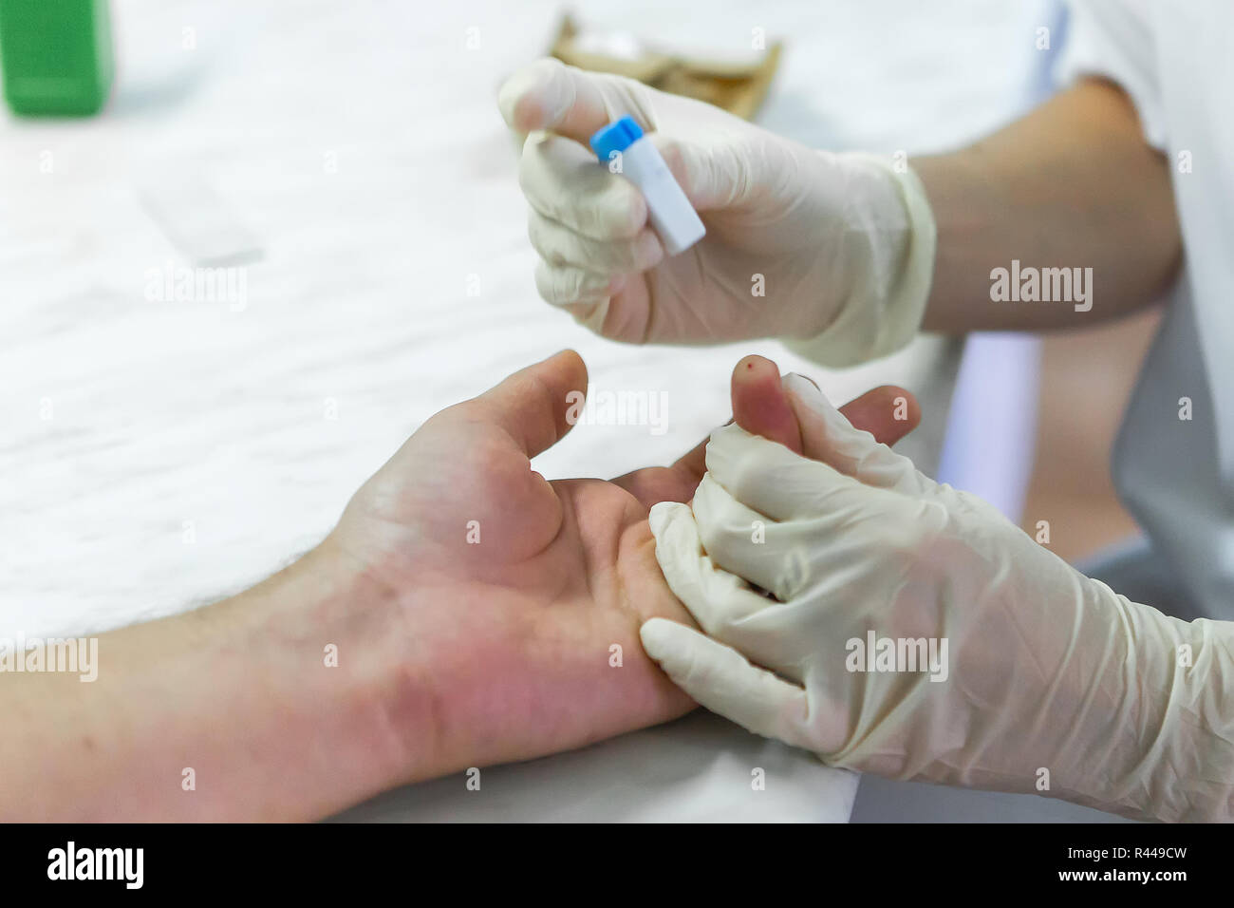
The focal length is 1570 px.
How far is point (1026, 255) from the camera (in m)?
0.708
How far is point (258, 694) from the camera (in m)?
0.485
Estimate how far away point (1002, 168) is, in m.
0.717
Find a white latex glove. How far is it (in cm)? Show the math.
Position in the image: (747, 212)
Endpoints: (521, 163), (925, 293)
Span in the image = √((925 - 521)² + (293 - 163)²) = 424 px
Real span ≈ 17.0 cm
Depth = focal length · real span / span in the image = 1570 · 17.0 / 424 = 62.9 cm
